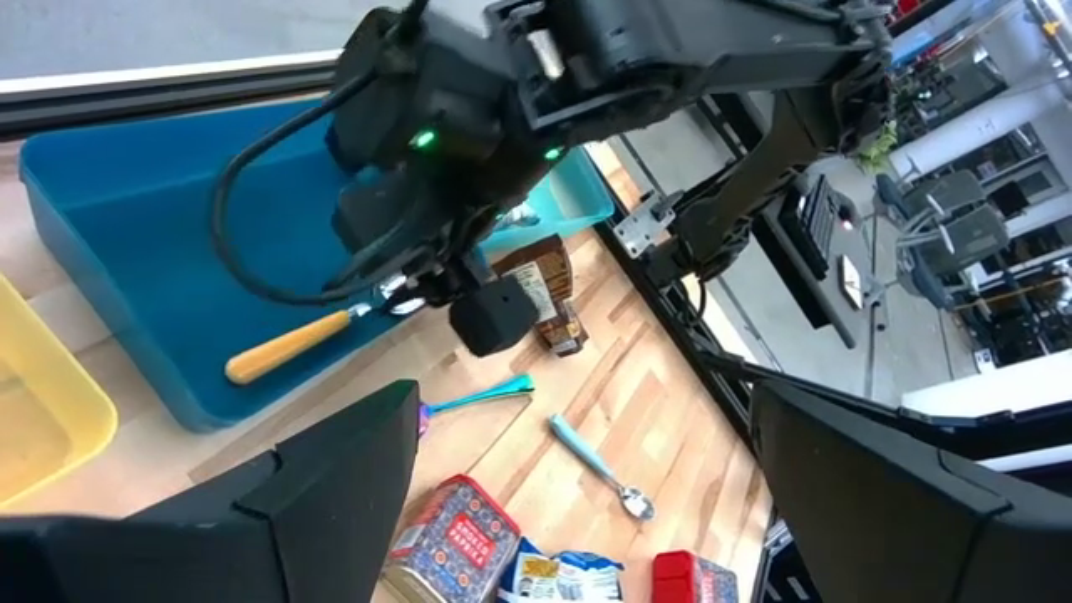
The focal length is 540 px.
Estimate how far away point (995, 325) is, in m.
4.383
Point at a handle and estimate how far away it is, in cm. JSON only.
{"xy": [262, 359], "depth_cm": 36.5}
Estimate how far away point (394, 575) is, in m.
0.355
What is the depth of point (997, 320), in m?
4.370
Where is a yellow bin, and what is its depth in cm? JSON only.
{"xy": [57, 411], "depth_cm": 28.7}
